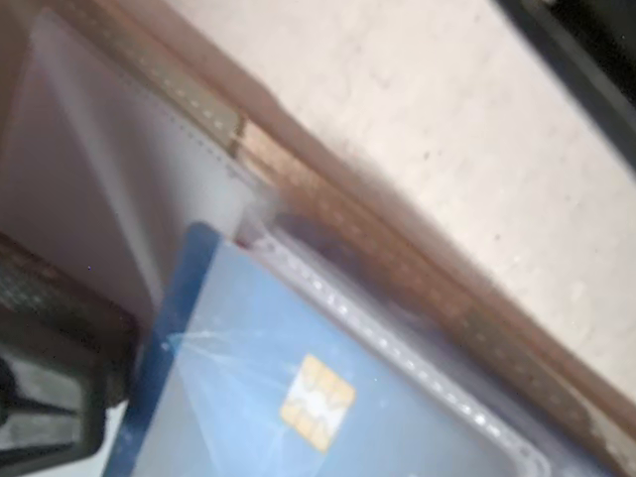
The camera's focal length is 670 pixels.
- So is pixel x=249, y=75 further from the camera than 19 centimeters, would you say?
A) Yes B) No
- B
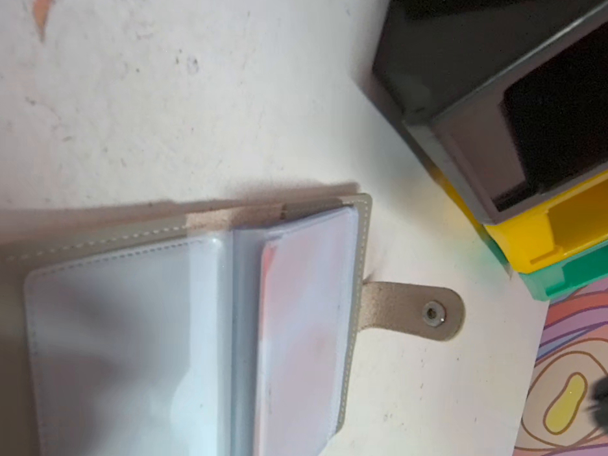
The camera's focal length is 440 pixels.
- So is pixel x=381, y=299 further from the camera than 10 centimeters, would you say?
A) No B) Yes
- B
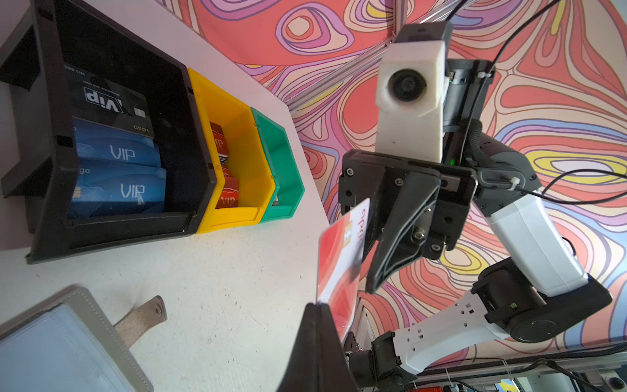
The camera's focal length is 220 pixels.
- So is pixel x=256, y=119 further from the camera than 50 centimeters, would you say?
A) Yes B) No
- B
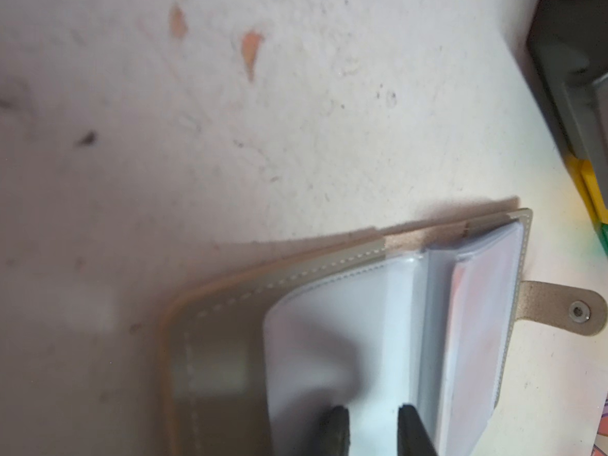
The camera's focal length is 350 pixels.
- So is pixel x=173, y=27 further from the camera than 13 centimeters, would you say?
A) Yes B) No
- B
